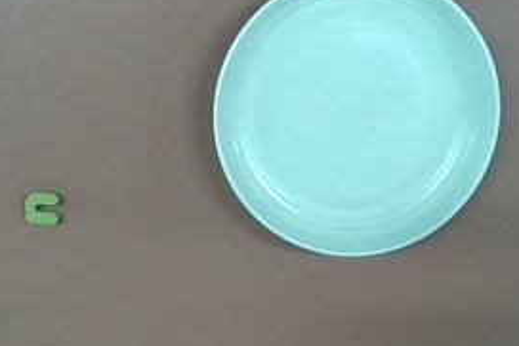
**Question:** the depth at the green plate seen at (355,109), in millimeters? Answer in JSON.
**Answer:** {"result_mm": 526}

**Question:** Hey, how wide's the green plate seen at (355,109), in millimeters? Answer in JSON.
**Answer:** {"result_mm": 199}

